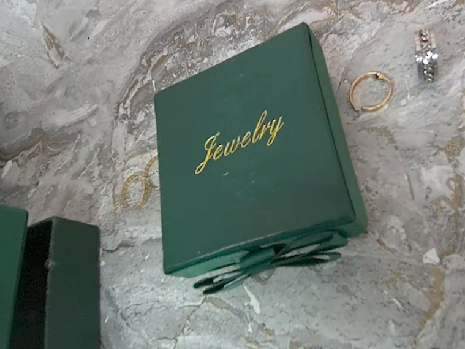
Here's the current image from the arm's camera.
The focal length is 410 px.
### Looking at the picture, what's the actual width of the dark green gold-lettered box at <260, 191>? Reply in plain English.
Close to 8.6 cm.

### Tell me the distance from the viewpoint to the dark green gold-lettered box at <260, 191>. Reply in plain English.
I'd say 16.8 cm.

